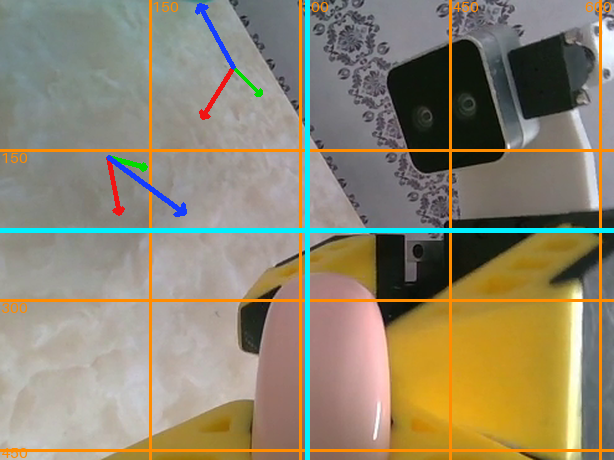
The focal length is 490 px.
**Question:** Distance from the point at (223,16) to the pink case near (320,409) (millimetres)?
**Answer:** 508 millimetres

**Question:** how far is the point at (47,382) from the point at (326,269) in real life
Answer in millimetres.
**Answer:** 153 millimetres

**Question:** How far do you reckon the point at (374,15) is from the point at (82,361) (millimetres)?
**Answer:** 486 millimetres

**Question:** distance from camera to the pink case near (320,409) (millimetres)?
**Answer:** 64 millimetres

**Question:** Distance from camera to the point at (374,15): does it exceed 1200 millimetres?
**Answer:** no

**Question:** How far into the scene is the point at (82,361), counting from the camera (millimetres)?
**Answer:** 244 millimetres

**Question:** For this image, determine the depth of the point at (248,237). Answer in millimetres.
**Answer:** 396 millimetres

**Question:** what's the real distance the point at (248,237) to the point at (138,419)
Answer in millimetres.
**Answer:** 174 millimetres

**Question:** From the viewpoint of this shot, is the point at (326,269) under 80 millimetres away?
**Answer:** no

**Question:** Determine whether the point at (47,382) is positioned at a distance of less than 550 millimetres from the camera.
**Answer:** yes

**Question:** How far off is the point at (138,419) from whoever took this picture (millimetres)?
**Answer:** 256 millimetres

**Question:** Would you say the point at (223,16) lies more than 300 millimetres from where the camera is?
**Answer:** yes

